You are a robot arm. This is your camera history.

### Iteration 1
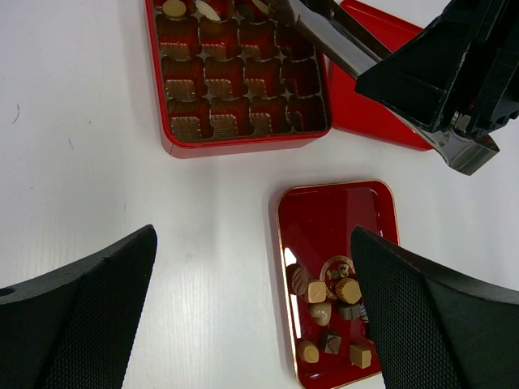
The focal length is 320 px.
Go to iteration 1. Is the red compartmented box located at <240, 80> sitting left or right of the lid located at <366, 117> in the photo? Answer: left

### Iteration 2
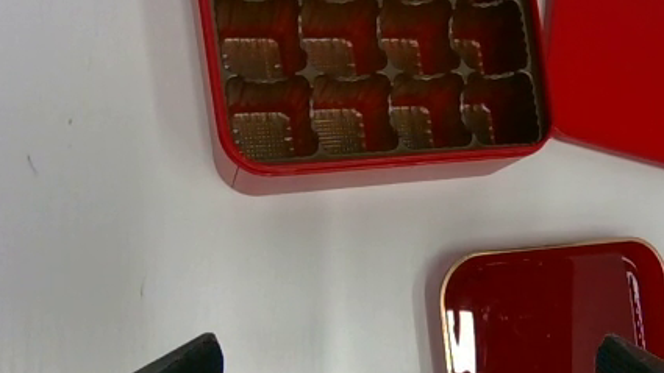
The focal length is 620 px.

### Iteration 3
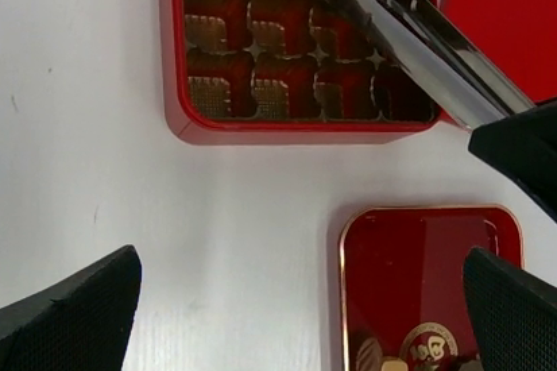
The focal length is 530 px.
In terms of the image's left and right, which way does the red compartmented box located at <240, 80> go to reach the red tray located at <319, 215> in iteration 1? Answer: right
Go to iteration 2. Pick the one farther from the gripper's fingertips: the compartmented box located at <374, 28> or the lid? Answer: the lid
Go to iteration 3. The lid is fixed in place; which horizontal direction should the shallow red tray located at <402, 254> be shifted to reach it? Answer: right
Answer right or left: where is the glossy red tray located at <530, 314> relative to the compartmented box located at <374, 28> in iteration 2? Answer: right
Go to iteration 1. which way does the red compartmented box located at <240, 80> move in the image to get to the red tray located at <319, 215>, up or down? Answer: down
